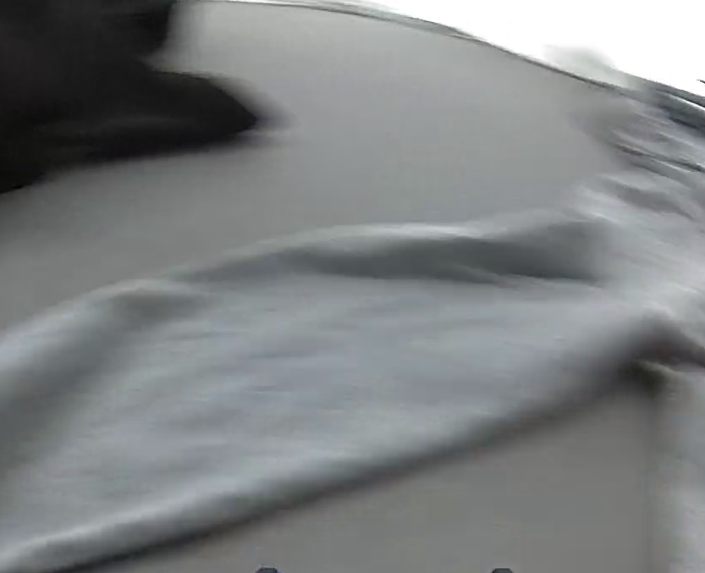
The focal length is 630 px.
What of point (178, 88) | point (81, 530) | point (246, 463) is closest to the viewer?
point (81, 530)

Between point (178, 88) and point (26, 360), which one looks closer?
point (26, 360)

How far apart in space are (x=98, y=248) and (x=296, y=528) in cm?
19.3

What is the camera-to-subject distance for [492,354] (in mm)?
294

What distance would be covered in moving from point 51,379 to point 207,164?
0.619 ft

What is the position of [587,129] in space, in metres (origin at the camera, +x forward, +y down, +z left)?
(0.529, -0.148, -0.205)

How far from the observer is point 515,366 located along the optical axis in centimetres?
28.9

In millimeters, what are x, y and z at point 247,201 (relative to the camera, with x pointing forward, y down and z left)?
(371, -51, 62)

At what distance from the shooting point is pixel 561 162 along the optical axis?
0.469 metres

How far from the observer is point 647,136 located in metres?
0.540

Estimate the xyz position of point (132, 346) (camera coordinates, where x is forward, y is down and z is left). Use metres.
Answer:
(0.275, 0.024, 0.100)

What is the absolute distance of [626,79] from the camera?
2.064 feet

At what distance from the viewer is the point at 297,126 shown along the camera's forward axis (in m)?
0.446

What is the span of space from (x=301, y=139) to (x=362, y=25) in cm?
26.4

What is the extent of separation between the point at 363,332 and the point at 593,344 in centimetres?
11.6

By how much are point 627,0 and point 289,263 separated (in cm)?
48.8

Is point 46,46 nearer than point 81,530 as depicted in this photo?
No

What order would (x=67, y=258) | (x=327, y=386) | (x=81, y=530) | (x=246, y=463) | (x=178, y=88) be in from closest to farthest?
(x=81, y=530) < (x=246, y=463) < (x=327, y=386) < (x=67, y=258) < (x=178, y=88)

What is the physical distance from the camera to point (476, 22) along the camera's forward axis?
63.3 centimetres

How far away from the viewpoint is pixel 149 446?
9.54 inches

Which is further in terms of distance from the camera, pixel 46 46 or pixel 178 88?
pixel 178 88

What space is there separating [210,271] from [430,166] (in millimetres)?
186

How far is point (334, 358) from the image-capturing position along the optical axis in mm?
286
